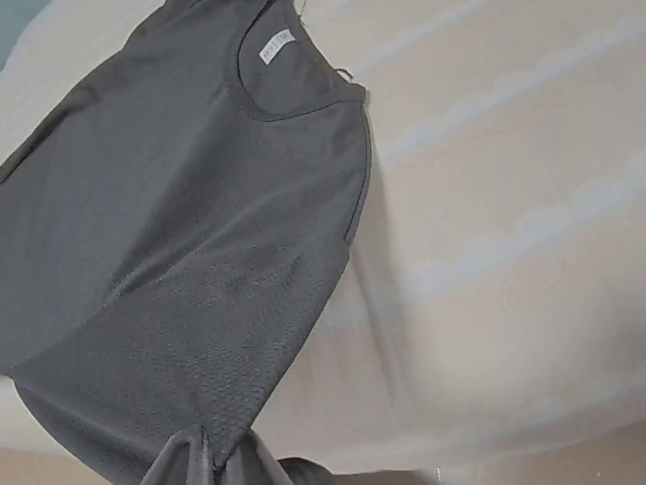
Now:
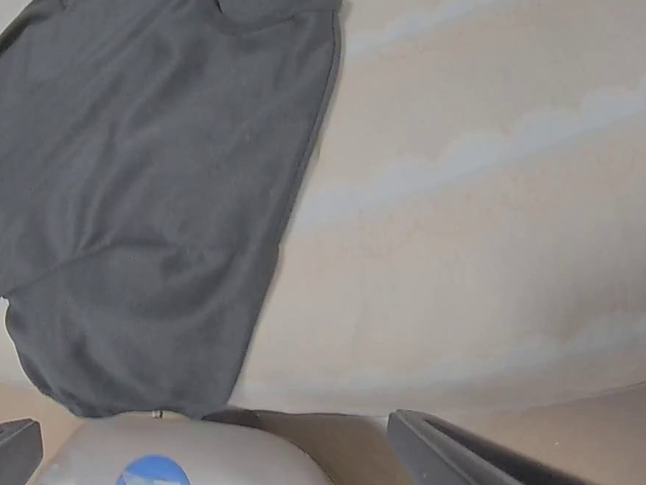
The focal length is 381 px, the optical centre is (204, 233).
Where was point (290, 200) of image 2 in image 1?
[328, 296]
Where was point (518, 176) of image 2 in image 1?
[522, 263]
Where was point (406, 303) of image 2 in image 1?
[434, 380]
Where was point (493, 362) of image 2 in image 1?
[513, 423]
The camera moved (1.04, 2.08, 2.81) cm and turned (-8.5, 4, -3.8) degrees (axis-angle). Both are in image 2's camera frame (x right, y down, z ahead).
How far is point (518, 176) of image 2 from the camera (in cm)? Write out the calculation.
In image 1: (522, 263)
Lens distortion: too large to triangulate
Estimated depth ≈ 11.2 cm
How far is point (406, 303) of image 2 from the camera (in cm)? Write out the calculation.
In image 1: (434, 380)
Lens distortion: too large to triangulate
Estimated depth ≈ 12.6 cm
